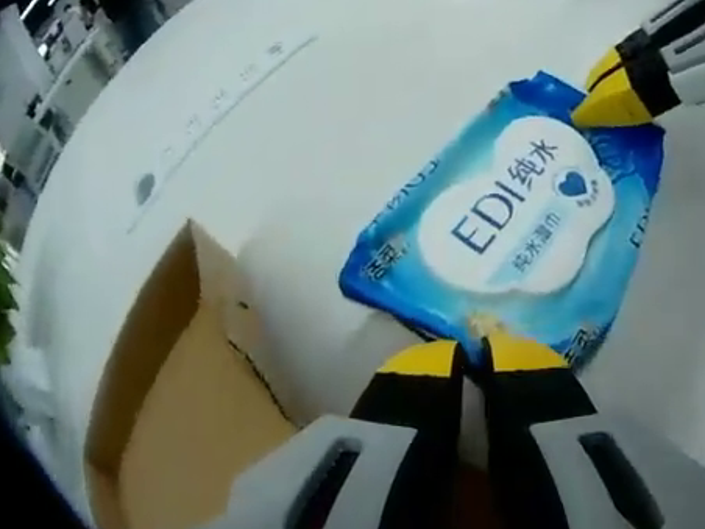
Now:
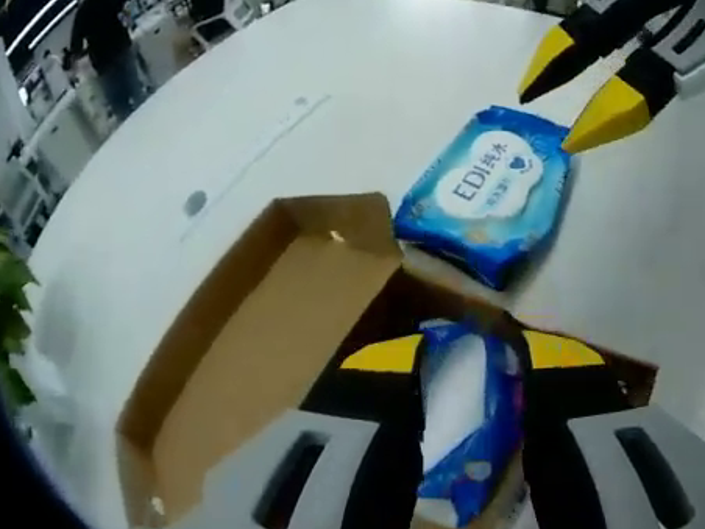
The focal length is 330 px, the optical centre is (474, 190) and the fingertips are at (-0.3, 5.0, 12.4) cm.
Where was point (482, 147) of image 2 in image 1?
[514, 146]
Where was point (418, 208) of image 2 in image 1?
[387, 254]
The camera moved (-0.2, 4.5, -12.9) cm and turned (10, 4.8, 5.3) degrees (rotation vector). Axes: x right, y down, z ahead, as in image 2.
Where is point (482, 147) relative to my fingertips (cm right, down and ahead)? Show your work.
Match in image 1: (514, 146)
Lens distortion: small
With the camera's turn undone = (514, 146) rotated by (-10, -4.8, -5.3) degrees = (484, 202)
Disparity in y = 202 − 147 = 55 px
Pixels from centre = 202 − 190 = 12 px
Depth = (focal length × move down − pixels from centre × move ahead) / disparity = (330 × 4.5 − 12 × (-12.9)) / 55 = (1485 − (-154.8)) / 55 = 1639.8 / 55 = 29.8 cm
Right of the camera = (x − centre x) × depth / focal length = (482 − 474) × 29.8 / 330 = 0.7 cm
Down from the camera = (y − centre y) × depth / focal length = (147 − 190) × 29.8 / 330 = -3.9 cm
Offset = (right, down, depth) − fingertips = (0.7, -3.9, 29.8) − (-0.3, 5.0, 12.4) = (1.0, -8.9, 17.4) cm
Between the fingers? no
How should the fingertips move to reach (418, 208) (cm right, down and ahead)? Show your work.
Match in image 1: (387, 254)
Lens distortion: small
With the camera's turn undone = (387, 254) rotated by (-10, -4.8, -5.3) degrees = (361, 329)
Disparity in y = 329 − 208 = 121 px
Pixels from centre = 329 − 190 = 139 px
Depth = (focal length × move down − pixels from centre × move ahead) / disparity = (330 × 4.5 − 139 × (-12.9)) / 121 = (1485 − (-1793.1)) / 121 = 3278.1 / 121 = 27.1 cm
Right of the camera = (x − centre x) × depth / focal length = (418 − 474) × 27.1 / 330 = -4.6 cm
Down from the camera = (y − centre y) × depth / focal length = (208 − 190) × 27.1 / 330 = 1.5 cm
Offset = (right, down, depth) − fingertips = (-4.6, 1.5, 27.1) − (-0.3, 5.0, 12.4) = (-4.3, -3.5, 14.7) cm
Between the fingers? no
